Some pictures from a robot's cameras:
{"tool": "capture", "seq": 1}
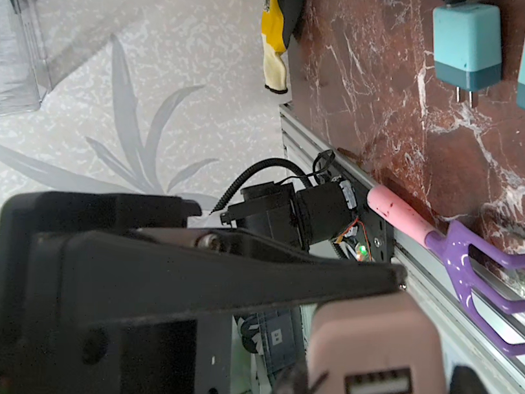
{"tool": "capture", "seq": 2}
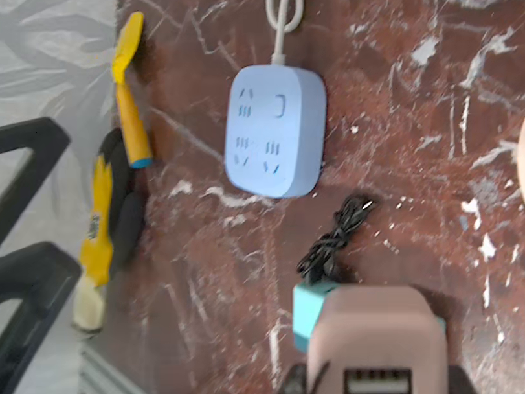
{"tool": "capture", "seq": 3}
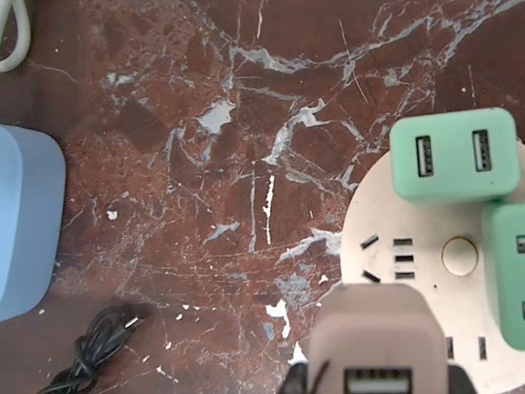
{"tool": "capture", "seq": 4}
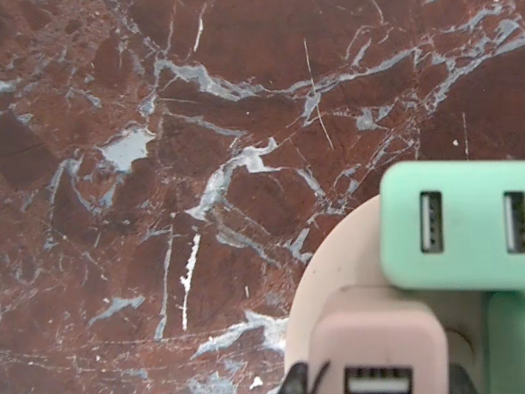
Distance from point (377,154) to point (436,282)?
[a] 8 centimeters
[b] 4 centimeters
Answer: a
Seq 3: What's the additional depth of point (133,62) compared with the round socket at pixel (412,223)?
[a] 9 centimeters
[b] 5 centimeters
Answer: a
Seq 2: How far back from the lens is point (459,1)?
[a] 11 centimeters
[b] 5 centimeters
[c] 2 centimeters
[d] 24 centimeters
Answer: d
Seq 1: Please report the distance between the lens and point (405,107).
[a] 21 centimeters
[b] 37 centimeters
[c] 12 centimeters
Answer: b
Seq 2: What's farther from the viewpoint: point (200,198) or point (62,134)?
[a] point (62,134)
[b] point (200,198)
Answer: b
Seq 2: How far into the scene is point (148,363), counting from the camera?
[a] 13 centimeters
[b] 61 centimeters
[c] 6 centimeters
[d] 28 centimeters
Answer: b
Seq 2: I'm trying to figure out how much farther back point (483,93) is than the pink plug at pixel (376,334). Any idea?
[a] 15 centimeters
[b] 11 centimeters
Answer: a
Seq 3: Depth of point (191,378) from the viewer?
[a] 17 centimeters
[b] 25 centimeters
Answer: b
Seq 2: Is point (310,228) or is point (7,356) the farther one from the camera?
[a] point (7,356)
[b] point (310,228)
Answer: b
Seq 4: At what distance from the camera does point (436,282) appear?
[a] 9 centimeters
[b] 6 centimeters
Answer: a
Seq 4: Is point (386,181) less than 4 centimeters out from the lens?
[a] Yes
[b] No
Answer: b
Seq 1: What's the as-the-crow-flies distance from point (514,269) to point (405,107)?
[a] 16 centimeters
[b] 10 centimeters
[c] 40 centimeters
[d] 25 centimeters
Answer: a
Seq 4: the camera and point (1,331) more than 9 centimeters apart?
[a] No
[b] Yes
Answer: b
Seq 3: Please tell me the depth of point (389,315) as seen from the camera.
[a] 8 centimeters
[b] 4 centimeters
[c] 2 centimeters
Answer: a
